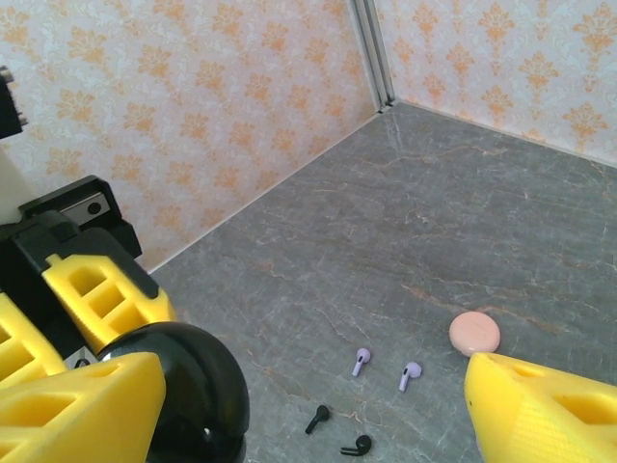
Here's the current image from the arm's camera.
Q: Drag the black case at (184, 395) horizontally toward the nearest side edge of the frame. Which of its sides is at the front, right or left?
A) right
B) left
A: B
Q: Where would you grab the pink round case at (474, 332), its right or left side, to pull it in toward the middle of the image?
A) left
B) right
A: A
